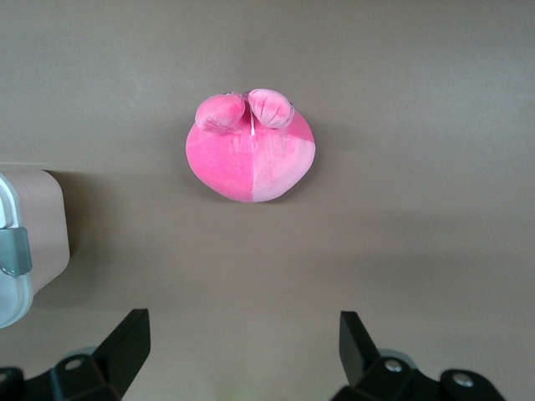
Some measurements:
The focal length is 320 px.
Find the left/right offset of the lid at (15, 258) relative to the tips of the gripper. Best guess: 324 millimeters to the left.
fingertips to the toy at (252, 146), forward component along the gripper's pointing direction only? Roughly 250 millimeters ahead of the tips.
Along the gripper's forward direction, how far do the fingertips have left to the lid at (15, 258)? The lid at (15, 258): 261 millimeters.
Seen from my wrist camera, is the toy at (252, 146) above or below my line, and how far? 100 millimeters up relative to the gripper axis.
